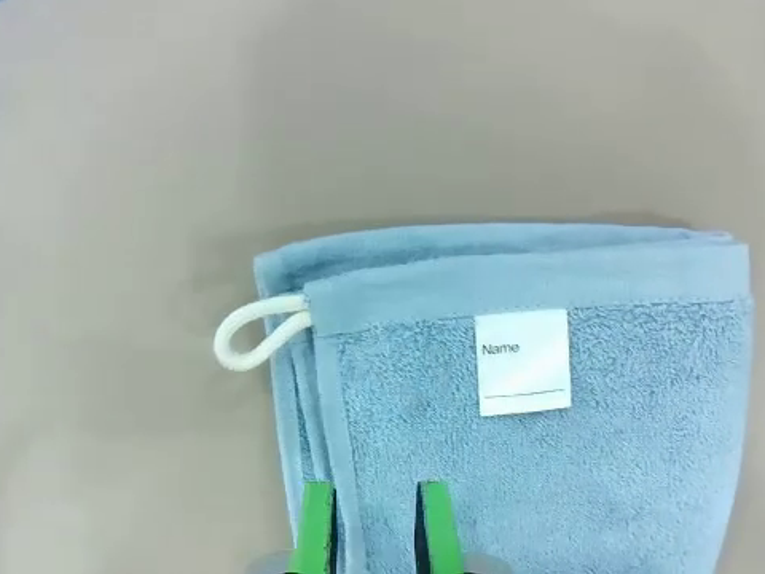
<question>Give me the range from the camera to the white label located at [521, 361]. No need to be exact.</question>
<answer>18 centimeters</answer>
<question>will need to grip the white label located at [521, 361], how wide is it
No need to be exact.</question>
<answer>3 centimeters</answer>
